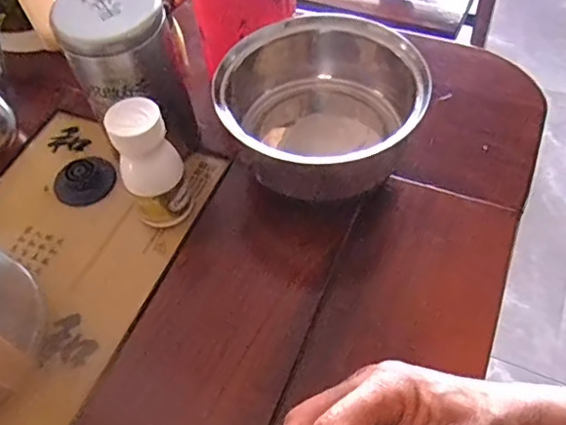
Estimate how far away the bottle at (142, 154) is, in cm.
44.3
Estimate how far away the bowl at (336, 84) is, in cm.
46.0
